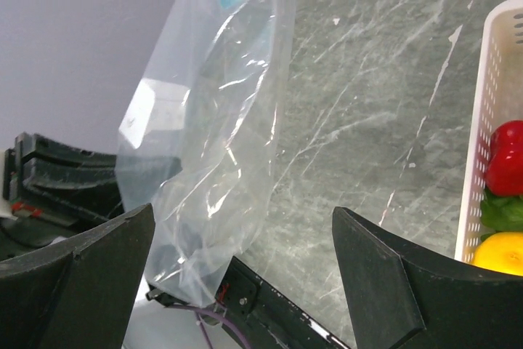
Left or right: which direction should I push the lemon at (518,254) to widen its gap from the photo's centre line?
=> right
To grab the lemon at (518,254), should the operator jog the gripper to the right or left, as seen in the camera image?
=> right
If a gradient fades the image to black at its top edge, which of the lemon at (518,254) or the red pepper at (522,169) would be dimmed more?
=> the red pepper
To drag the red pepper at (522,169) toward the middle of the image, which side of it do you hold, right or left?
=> left
